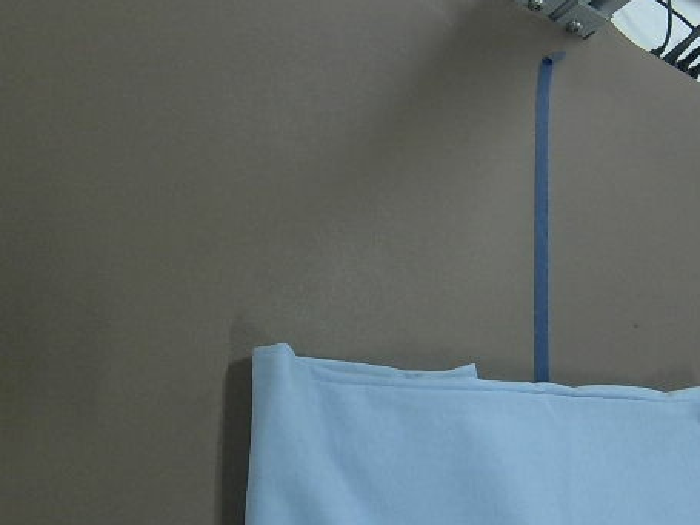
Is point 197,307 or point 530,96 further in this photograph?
point 530,96

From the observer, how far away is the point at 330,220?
33.5 cm

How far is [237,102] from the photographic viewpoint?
33.0cm

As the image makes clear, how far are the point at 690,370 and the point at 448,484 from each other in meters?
0.199

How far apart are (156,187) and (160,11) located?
0.283ft

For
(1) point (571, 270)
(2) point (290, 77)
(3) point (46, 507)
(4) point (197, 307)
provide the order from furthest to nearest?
(1) point (571, 270) > (2) point (290, 77) > (4) point (197, 307) > (3) point (46, 507)

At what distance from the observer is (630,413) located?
393mm

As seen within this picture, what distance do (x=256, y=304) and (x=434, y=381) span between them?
0.308ft

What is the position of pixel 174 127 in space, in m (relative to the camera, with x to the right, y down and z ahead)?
(-0.076, -0.058, 0.310)

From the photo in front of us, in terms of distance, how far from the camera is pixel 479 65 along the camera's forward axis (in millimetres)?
421

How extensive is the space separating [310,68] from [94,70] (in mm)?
105

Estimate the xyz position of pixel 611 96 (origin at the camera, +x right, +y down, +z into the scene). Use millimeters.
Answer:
(173, -110, 478)

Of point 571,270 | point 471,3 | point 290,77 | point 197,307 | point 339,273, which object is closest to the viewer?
point 197,307

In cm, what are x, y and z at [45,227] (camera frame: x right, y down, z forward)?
(-11.5, -1.3, 26.9)

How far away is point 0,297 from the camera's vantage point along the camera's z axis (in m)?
0.254

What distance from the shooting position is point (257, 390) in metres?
0.290

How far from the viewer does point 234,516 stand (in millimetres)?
270

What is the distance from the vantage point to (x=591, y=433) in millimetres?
374

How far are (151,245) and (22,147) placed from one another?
0.198 feet

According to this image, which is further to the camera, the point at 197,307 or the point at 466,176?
the point at 466,176

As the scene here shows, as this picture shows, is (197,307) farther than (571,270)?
No

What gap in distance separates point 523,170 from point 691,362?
0.521 ft

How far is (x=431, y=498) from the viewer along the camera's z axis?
0.314 m
